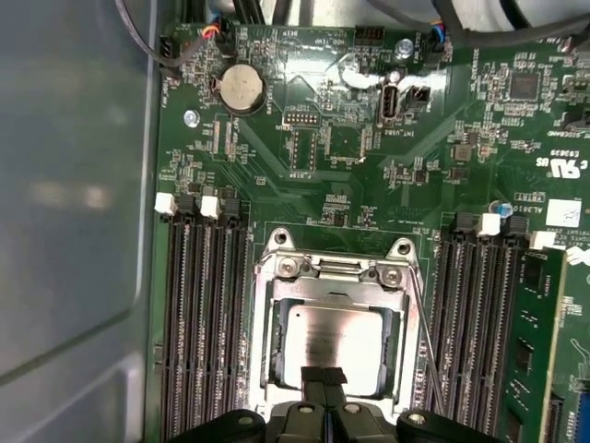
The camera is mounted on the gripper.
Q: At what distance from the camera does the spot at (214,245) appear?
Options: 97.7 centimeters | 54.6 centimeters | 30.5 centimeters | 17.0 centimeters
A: 17.0 centimeters
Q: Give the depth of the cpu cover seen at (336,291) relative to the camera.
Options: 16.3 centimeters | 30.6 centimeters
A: 16.3 centimeters
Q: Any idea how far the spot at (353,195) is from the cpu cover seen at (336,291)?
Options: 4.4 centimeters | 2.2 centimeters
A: 4.4 centimeters
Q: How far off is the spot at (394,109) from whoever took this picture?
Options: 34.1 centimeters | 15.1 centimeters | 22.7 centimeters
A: 15.1 centimeters
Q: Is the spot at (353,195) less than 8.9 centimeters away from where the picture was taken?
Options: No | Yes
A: No
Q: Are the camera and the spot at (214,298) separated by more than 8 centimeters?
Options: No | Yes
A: Yes
